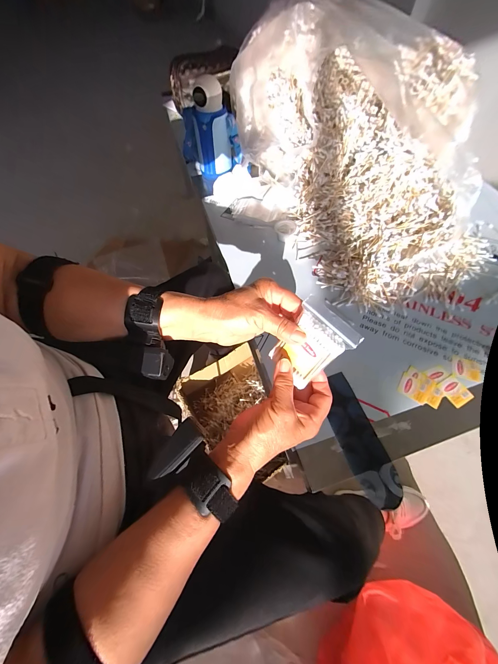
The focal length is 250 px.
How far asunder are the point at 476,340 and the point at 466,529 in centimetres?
60.4

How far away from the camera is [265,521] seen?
13.44 inches

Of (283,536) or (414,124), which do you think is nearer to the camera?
(283,536)

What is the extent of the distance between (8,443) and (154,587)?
0.500 feet

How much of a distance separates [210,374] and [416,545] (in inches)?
28.98

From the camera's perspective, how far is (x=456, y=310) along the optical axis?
1.620ft

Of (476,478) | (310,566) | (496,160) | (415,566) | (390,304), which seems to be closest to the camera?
(310,566)

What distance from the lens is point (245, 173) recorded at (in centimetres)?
68.9

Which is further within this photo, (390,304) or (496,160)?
(496,160)

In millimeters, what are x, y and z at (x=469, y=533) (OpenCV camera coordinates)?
(609, 557, 692)

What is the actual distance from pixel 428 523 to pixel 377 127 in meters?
1.080

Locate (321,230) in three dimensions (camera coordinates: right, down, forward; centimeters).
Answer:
(17.2, -24.1, 59.2)

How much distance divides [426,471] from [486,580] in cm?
26.9

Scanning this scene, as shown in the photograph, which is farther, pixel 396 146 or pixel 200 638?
pixel 396 146

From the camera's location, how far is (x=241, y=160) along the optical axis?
69.3 centimetres

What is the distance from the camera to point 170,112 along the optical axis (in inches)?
37.46

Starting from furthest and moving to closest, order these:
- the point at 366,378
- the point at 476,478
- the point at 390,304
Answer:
the point at 476,478 → the point at 390,304 → the point at 366,378

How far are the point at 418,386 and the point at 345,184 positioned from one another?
508mm

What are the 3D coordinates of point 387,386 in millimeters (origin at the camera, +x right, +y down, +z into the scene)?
(234, 91, 422)

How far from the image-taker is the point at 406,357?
1.459ft

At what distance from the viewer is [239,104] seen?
65.3 cm

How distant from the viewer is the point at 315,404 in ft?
0.917

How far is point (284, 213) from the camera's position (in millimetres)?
635
